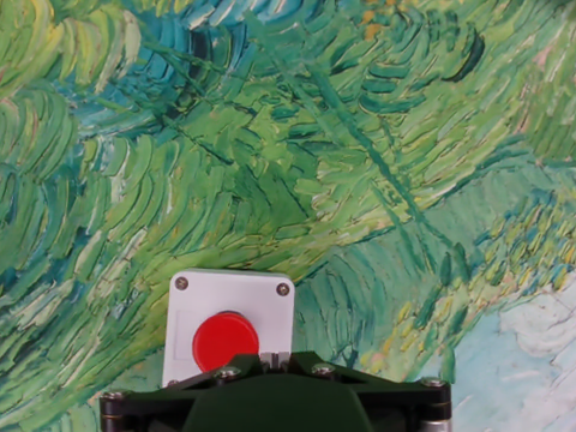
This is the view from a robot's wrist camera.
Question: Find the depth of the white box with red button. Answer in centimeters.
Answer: Depth: 30.9 centimetres.

